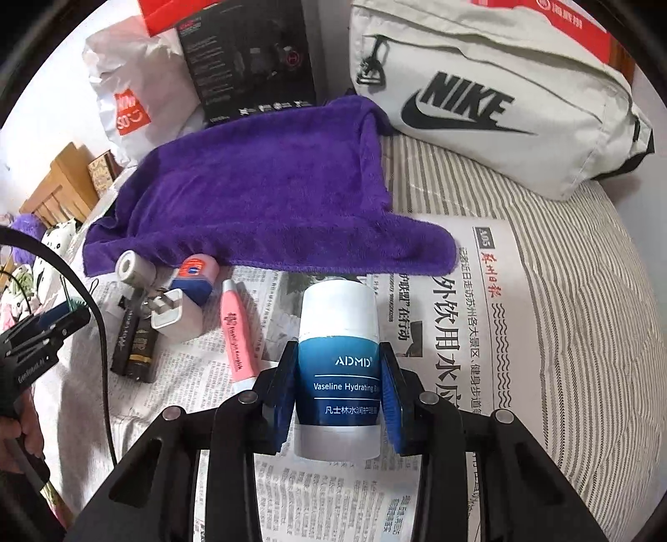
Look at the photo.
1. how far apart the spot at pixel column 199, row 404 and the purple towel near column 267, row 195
~18.2 centimetres
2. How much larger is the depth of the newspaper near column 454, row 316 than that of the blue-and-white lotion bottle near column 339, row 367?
~5.8 centimetres
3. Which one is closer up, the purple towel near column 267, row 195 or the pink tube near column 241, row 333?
The pink tube
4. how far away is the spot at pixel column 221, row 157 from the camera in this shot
~27.7 centimetres
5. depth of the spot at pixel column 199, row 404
~13.2 centimetres
